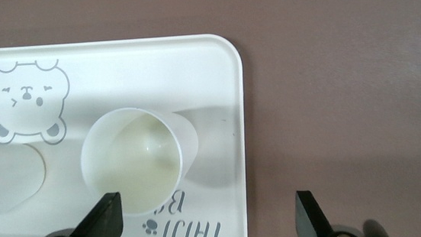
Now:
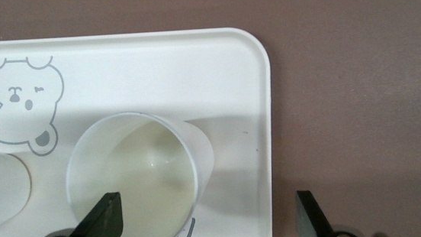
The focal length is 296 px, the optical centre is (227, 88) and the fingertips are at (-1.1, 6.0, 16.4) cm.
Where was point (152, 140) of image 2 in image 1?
[147, 128]
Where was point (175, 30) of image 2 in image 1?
[163, 37]
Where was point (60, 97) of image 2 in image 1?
[67, 94]
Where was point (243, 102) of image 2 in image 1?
[221, 96]
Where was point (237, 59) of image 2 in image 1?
[215, 60]
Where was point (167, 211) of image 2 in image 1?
[160, 185]
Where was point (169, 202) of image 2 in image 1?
[162, 178]
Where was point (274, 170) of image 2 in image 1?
[247, 151]
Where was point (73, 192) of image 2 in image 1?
[84, 175]
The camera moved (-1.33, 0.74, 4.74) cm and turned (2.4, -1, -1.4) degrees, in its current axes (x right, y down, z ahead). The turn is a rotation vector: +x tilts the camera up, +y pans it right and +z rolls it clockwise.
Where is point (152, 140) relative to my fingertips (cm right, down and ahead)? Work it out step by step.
In image 1: (147, 128)
Lens distortion: small
With the camera's turn undone = (147, 128) rotated by (-2.4, 1, 1.4) degrees = (151, 139)
Shift in x = 151 - 152 = -1 px, too small to triangulate
Depth ≈ 23.3 cm
Right of the camera = (x - centre x) * depth / focal length = (152 - 227) * 23.3 / 296 = -5.9 cm
Down from the camera = (y - centre y) * depth / focal length = (140 - 88) * 23.3 / 296 = 4.1 cm
Offset = (right, down, depth) - fingertips = (-5.9, 4.1, 23.3) - (-1.1, 6.0, 16.4) = (-4.8, -1.9, 6.9) cm
Is that point where the fingertips would close? no
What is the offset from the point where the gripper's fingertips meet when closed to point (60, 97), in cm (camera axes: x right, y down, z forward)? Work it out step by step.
In image 1: (67, 94)
Lens distortion: small
With the camera's turn undone = (67, 94) rotated by (-2.4, 1, 1.4) degrees = (73, 102)
Shift in x = 73 - 60 = 13 px
Pixels from centre = 73 - 227 = -154 px
Depth = (focal length * move right - pixels from centre * move ahead) / shift = (296 * (-1.33) - (-154) * 4.74) / 13 = (-393.68 - (-729.96)) / 13 = 336.28 / 13 = 25.9 cm
Right of the camera = (x - centre x) * depth / focal length = (60 - 227) * 25.9 / 296 = -14.6 cm
Down from the camera = (y - centre y) * depth / focal length = (97 - 88) * 25.9 / 296 = 0.8 cm
Offset = (right, down, depth) - fingertips = (-14.6, 0.8, 25.9) - (-1.1, 6.0, 16.4) = (-13.5, -5.2, 9.5) cm
Is that point where the fingertips would close? no
